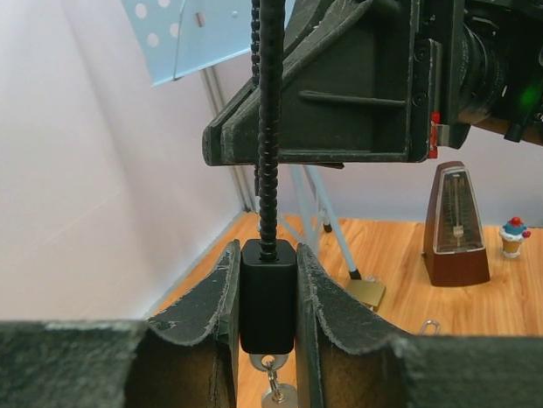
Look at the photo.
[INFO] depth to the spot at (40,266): 59.9 centimetres
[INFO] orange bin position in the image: Not found
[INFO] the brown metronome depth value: 60.1 centimetres
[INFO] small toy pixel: (515,235)
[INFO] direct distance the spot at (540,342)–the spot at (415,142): 13.4 centimetres
